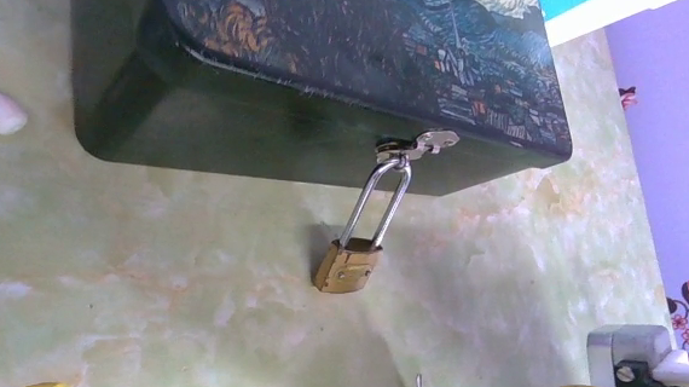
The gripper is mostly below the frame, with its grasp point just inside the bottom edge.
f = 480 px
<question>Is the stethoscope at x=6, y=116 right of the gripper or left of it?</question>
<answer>From what I can see, left.</answer>
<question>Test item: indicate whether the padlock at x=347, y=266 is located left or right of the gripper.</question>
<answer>Looks like right.</answer>
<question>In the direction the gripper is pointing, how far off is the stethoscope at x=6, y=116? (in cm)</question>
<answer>Looks like 8.7 centimetres.</answer>
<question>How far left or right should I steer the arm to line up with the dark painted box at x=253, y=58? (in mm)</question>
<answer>17 millimetres to the left.</answer>
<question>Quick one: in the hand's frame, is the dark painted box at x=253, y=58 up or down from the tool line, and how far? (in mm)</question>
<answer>Shift 50 millimetres up.</answer>
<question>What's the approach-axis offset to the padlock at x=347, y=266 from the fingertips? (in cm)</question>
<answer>Something like 12.3 centimetres.</answer>
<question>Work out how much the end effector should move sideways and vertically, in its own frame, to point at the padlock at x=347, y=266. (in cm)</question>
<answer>Move the gripper 1.6 centimetres to the right and 5.4 centimetres down.</answer>
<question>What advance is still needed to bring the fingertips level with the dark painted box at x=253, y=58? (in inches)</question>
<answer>2.7 inches or so.</answer>
